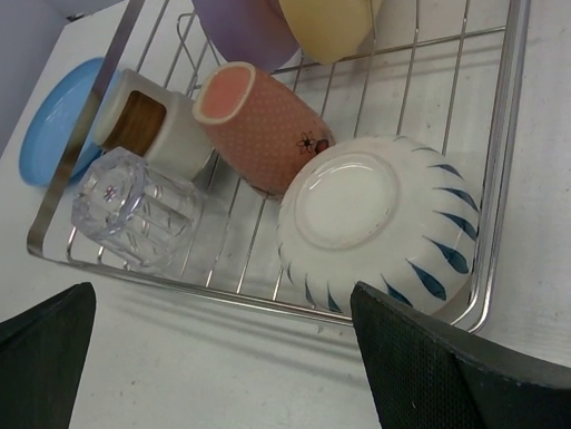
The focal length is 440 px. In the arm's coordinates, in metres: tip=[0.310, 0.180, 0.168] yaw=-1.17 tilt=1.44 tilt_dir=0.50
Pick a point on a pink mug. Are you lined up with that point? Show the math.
Pink mug: at (263, 129)
Where the gripper would land if it went straight down: (376, 365)
Error right in the picture ~ -0.011 m
Error up in the picture ~ 0.117 m
Picture right, in the arm's axes = (cos(yaw), sin(yaw)) = (cos(-1.17), sin(-1.17)) = (0.390, -0.921)
Picture up, in the arm's axes = (-sin(yaw), cos(yaw)) = (0.921, 0.390)
Move = error right * picture right + error up * picture up = -0.011 * (0.390, -0.921) + 0.117 * (0.921, 0.390) = (0.103, 0.056) m
New position = tip + move = (0.310, 0.180) + (0.103, 0.056) = (0.413, 0.236) m
Distance to move = sqrt(0.103**2 + 0.056**2) = 0.117 m
Lined up (within 0.02 m)? 0.117 >= 0.02, so no
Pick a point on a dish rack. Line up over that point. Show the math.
Dish rack: at (426, 81)
Where the gripper would land if it went straight down: (376, 365)
Error right in the picture ~ 0.073 m
Error up in the picture ~ 0.188 m
Picture right, in the arm's axes = (cos(yaw), sin(yaw)) = (cos(-1.17), sin(-1.17)) = (0.390, -0.921)
Picture up, in the arm's axes = (-sin(yaw), cos(yaw)) = (0.921, 0.390)
Move = error right * picture right + error up * picture up = 0.073 * (0.390, -0.921) + 0.188 * (0.921, 0.390) = (0.202, 0.006) m
New position = tip + move = (0.310, 0.180) + (0.202, 0.006) = (0.512, 0.186) m
Distance to move = sqrt(0.202**2 + 0.006**2) = 0.202 m
Lined up before moving (within 0.02 m)? 0.202 >= 0.02, so no
